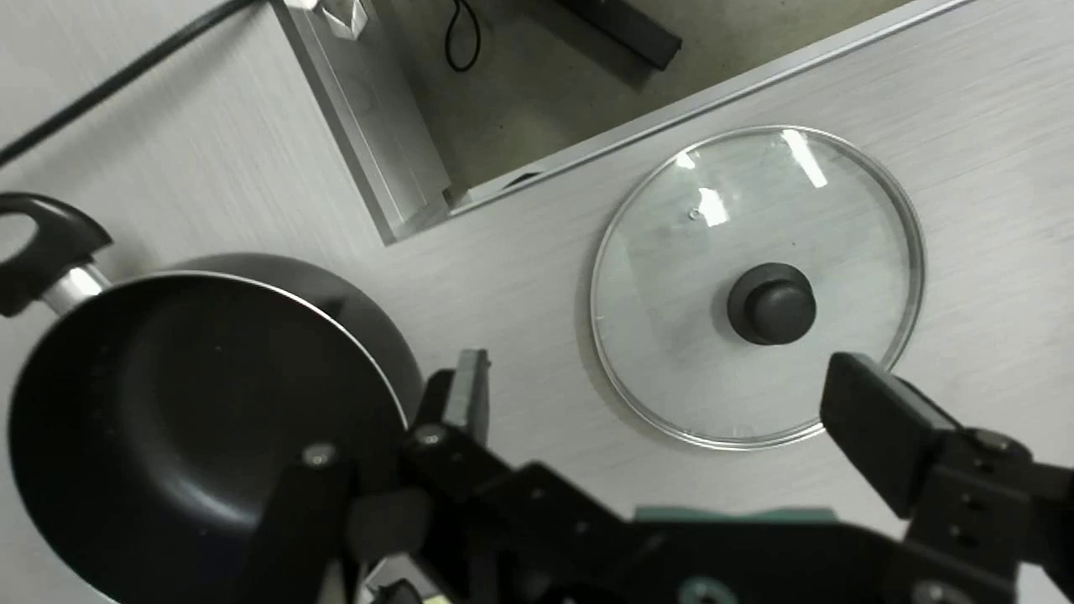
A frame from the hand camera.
### will need to grip the black knob, how wide is it
A rough figure will do.
6 cm

